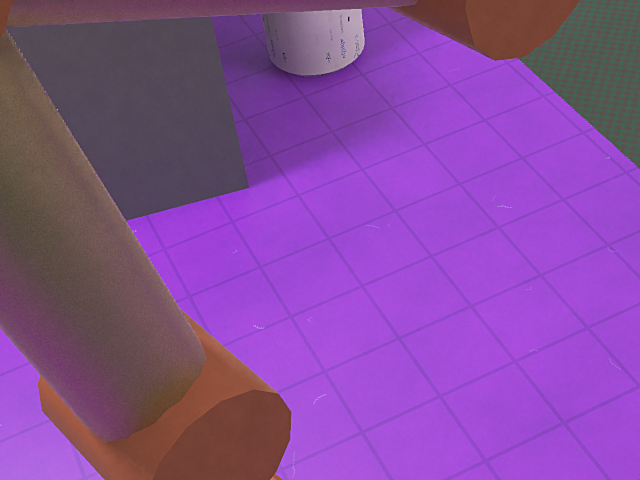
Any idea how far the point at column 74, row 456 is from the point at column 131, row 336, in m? 0.295 m.
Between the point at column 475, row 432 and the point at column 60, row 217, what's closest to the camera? The point at column 60, row 217.
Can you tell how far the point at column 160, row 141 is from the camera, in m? 0.802 m.
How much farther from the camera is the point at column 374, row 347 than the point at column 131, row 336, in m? 0.299 m.
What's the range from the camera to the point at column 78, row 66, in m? 0.743 m.
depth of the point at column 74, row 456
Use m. 0.692 m.
